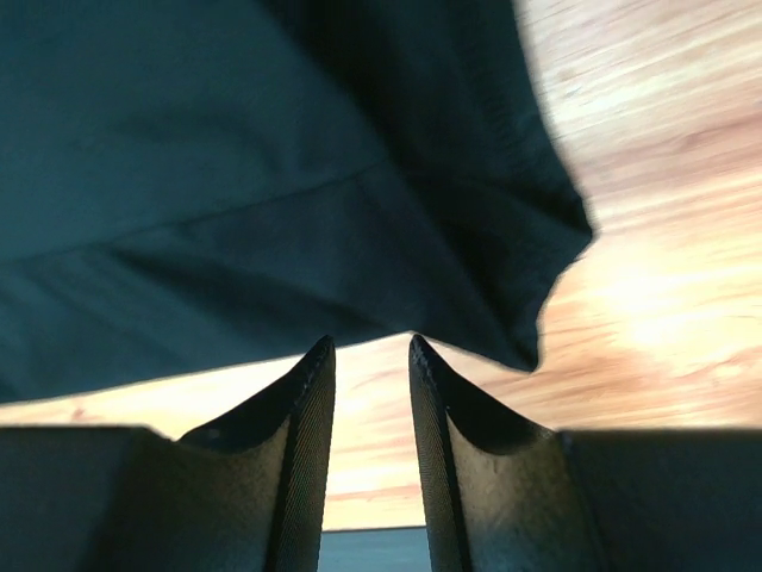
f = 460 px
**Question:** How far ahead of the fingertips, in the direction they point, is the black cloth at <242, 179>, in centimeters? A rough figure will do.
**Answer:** About 3 cm.

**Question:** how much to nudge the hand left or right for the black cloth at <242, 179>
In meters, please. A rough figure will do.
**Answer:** It comes to 0.04 m left.

